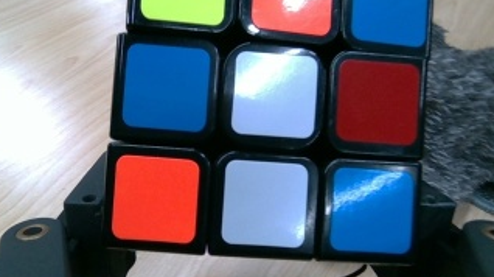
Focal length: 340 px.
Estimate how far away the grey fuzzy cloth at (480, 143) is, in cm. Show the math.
Real size ≈ 7.7 cm
Edge pixels: (478, 205), (484, 48)
Apparent size = sqrt((484 - 478)^2 + (205 - 48)^2) = 157 px
Depth = focal length * real size / apparent size = 340 * 7.7 / 157 = 16.7 cm
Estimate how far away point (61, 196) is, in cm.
18.7
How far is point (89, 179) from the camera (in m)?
0.082
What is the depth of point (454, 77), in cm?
15.3
